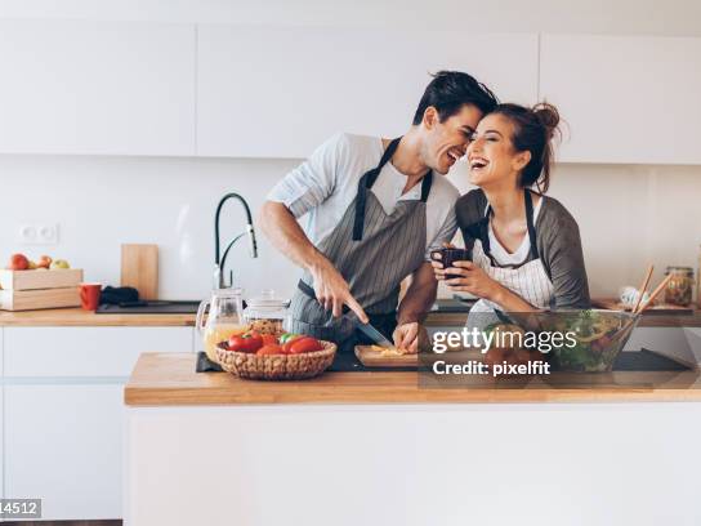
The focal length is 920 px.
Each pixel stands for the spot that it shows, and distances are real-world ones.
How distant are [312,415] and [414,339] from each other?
1.94 feet

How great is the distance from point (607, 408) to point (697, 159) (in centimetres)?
217

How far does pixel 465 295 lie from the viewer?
424 centimetres

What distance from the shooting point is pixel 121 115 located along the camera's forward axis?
3.83 meters

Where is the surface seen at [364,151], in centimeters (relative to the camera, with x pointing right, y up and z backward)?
(5, 39, -321)

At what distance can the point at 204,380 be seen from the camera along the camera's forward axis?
7.35ft

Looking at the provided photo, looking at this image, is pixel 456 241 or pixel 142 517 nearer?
pixel 142 517

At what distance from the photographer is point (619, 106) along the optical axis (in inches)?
158

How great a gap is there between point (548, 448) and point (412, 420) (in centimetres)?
34

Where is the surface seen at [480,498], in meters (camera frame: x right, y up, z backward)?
(0.31, -0.57, -2.22)

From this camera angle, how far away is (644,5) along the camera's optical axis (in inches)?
172

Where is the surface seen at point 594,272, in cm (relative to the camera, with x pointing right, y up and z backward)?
(119, -5, -450)

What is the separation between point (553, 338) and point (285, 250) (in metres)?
1.06

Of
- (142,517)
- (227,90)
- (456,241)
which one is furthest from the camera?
(227,90)

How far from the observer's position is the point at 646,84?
4009mm

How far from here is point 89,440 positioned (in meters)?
3.69

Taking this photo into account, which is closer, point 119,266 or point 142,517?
point 142,517

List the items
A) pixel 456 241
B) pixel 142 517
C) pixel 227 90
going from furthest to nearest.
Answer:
pixel 227 90, pixel 456 241, pixel 142 517

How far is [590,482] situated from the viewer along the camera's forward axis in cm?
224

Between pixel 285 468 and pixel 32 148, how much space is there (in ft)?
7.32

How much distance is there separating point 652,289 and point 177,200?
233cm

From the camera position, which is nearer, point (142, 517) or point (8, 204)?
point (142, 517)

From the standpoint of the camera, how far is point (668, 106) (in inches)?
158
